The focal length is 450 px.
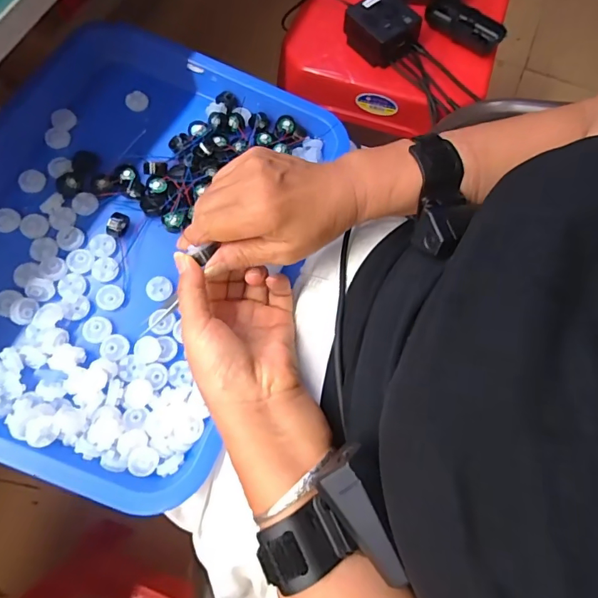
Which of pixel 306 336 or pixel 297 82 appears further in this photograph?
pixel 297 82

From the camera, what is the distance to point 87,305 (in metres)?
0.395

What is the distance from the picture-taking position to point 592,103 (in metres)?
0.323

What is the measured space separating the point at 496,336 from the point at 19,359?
351 mm

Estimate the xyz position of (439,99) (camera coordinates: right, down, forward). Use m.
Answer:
(0.181, -0.258, 0.542)

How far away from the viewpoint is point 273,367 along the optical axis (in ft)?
1.027

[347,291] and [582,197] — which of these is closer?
[582,197]

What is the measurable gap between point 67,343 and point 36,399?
45mm

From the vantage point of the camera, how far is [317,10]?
23.06 inches

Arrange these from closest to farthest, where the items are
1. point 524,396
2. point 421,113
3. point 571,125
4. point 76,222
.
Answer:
point 524,396 → point 571,125 → point 76,222 → point 421,113

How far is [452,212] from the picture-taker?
0.323m

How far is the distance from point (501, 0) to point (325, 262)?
0.541 metres

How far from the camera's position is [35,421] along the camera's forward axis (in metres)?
0.356

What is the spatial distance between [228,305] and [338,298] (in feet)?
0.283

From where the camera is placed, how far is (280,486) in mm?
290

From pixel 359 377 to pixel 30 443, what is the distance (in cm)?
23.6

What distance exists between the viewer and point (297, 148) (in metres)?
0.459

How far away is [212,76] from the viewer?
0.449 metres

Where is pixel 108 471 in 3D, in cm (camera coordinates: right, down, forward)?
(-13.6, 12.1, 36.0)

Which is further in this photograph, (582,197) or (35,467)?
(35,467)

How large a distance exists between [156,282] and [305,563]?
0.246 metres

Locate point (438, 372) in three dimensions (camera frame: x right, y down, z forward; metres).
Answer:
(0.069, 0.035, 0.225)

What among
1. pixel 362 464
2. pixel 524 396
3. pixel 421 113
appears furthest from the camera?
pixel 421 113
